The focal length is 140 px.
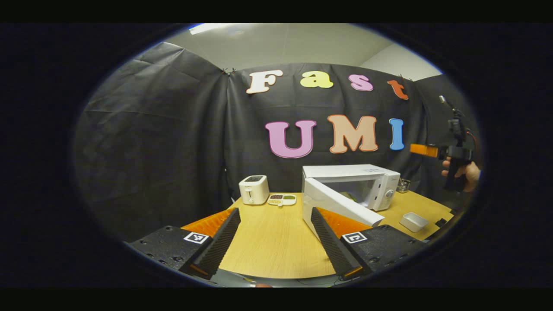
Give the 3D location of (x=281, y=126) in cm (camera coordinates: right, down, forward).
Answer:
(3.2, -23.0, 84.7)

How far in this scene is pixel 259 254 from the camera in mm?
345

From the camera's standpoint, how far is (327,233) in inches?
3.53

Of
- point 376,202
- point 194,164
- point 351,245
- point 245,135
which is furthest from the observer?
point 245,135

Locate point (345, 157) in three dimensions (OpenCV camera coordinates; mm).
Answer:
(448, -14, 818)

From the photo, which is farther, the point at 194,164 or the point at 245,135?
the point at 245,135

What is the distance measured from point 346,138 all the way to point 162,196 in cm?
110.4

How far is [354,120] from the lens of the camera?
0.771 meters

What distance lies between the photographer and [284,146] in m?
0.865

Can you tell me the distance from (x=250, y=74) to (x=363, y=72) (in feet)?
2.819

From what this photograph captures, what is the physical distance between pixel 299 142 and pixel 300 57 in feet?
2.596

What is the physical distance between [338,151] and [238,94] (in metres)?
0.808

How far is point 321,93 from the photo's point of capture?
30.67 inches

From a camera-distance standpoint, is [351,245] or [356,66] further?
[356,66]

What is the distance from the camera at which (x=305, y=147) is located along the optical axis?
84.9cm

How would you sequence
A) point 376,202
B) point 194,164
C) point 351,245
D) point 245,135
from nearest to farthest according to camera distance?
point 351,245
point 376,202
point 194,164
point 245,135

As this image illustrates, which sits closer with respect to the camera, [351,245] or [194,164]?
[351,245]

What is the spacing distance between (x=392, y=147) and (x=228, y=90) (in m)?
1.298

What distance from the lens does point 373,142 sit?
30.50 inches

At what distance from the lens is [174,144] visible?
0.546m

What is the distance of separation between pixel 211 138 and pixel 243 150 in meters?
0.230

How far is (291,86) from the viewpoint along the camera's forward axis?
793 mm

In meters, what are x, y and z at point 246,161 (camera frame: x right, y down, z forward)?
(-0.204, 0.018, 0.908)
